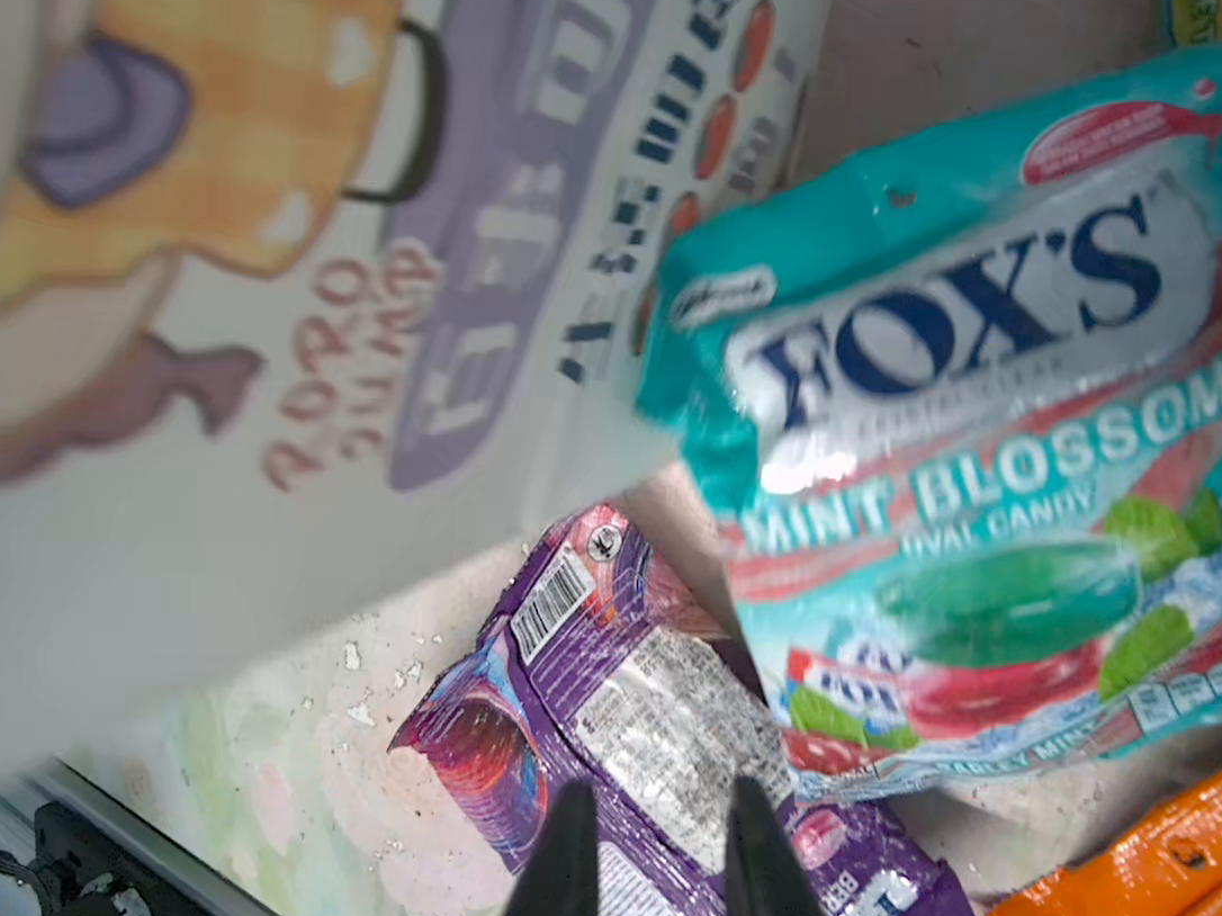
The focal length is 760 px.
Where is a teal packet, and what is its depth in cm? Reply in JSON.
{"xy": [962, 359], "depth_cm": 14.0}
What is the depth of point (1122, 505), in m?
0.142
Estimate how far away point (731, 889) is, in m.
0.079
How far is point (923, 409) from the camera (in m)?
0.143
